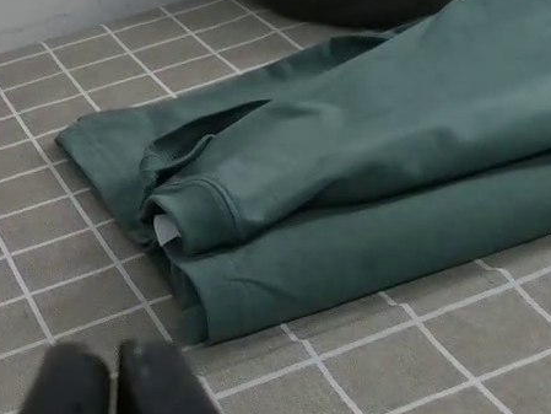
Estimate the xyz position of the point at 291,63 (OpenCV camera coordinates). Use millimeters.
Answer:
(10, -90, 702)

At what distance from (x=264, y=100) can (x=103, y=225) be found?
0.111 metres

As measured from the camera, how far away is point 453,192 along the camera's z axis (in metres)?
0.526

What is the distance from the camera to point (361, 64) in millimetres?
606

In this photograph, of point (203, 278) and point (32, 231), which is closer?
point (203, 278)

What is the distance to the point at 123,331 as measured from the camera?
51.8 cm

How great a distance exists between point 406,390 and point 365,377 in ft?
0.059

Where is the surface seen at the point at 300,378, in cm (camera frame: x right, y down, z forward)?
(1.0, 7.2, 47.7)

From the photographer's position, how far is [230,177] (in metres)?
0.525

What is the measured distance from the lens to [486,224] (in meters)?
0.527

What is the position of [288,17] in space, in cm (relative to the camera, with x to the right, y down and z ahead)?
(1.0, -13.6, 80.4)

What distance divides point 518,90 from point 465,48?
0.053 metres

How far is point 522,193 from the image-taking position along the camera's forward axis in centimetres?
53.3

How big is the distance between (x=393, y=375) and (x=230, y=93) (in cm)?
26.1

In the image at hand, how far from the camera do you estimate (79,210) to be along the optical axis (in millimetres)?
613

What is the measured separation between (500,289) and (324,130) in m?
0.110

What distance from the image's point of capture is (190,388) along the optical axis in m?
0.102

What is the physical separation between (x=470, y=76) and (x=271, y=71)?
154mm

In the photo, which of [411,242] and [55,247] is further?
[55,247]

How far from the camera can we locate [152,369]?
107 millimetres
